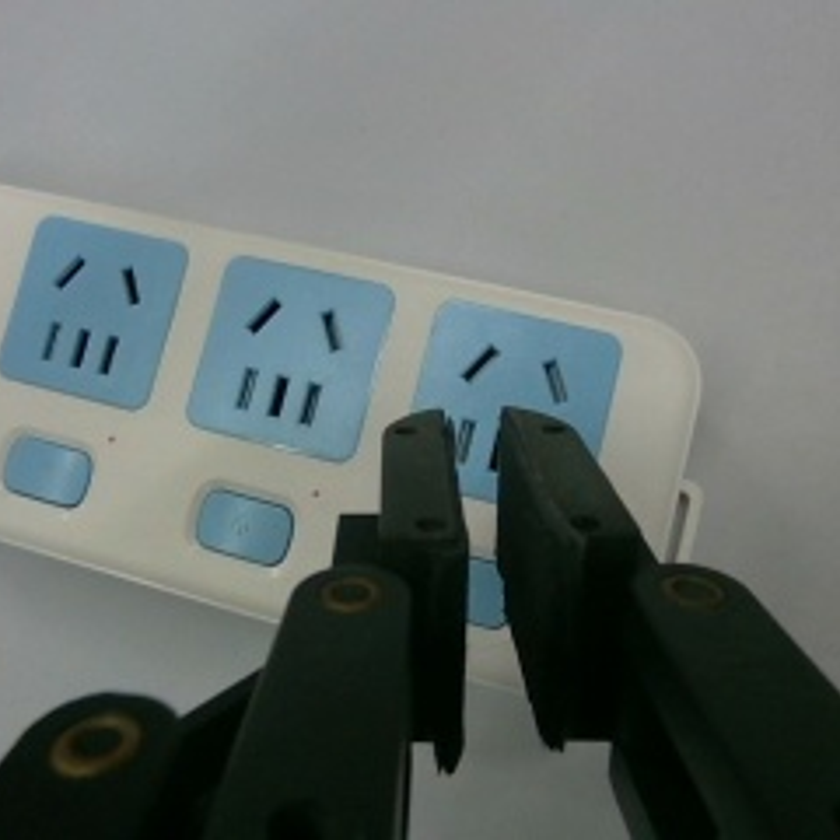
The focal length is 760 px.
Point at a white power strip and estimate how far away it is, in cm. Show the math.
Position in the image: (138, 376)
Edge pixels: (230, 607), (320, 250)
Apparent size = √((320 − 230)² + (607 − 250)²) = 368 px
Physical size ≈ 6.9 cm
Distance = focal length × physical size ÷ apparent size = 760 × 6.9 ÷ 368 = 14.2 cm
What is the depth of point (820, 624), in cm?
15.4
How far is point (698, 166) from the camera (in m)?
0.169
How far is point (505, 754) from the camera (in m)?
0.159
